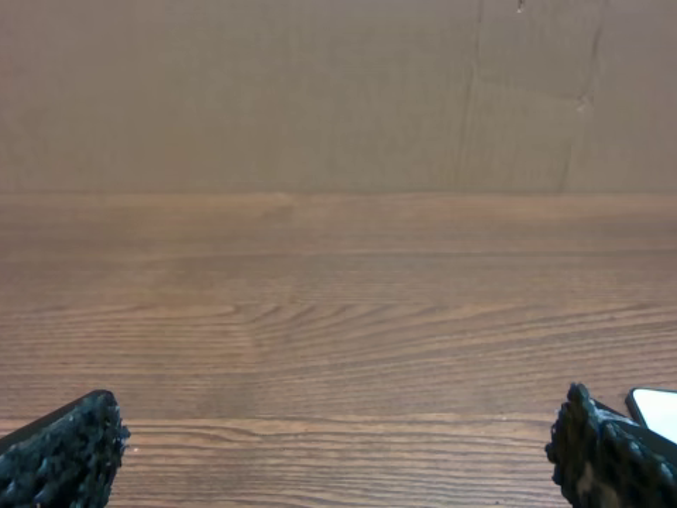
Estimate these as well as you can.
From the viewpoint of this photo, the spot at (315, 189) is 62.2 centimeters away.
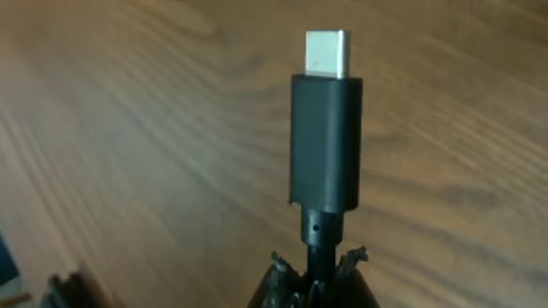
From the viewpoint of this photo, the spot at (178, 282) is 33.3 centimeters away.
